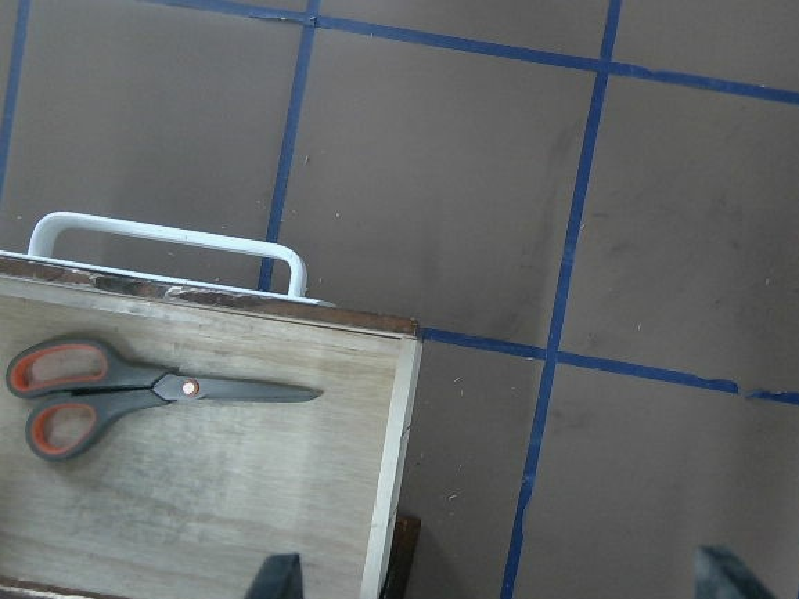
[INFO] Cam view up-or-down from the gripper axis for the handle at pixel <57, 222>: Up
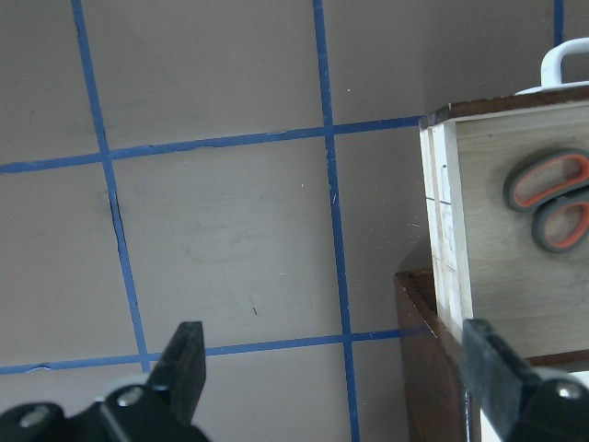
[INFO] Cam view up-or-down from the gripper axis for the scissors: Up
